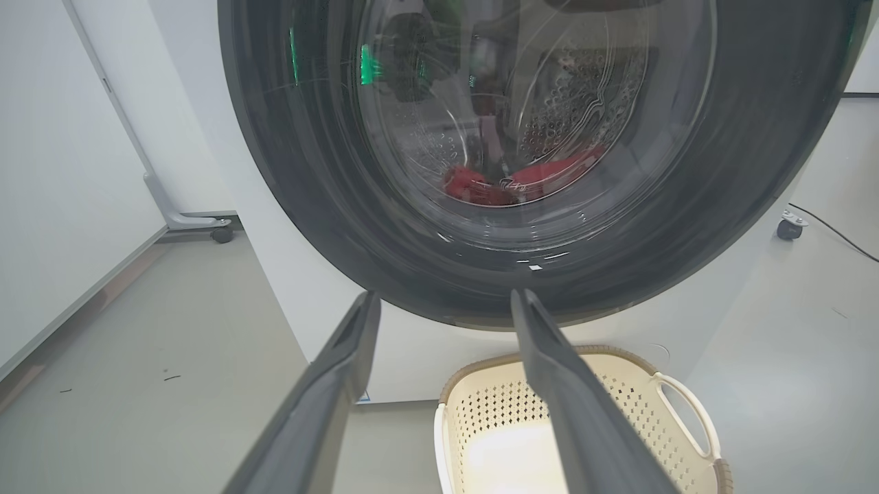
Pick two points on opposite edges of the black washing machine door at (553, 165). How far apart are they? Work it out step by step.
Physical size ~ 42.0 cm
Opposite edges: (257, 165), (801, 165)
Apparent size = 801 - 257 = 544 px
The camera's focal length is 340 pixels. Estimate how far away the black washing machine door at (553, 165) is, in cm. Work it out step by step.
Distance = focal length * physical size / apparent size = 340 * 42.0 / 544 = 26.2 cm
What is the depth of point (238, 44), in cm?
20.8
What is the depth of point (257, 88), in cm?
22.8
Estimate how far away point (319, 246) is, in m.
0.312
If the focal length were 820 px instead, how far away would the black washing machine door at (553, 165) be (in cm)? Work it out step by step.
Distance = focal length * physical size / apparent size = 820 * 42.0 / 544 = 63.3 cm
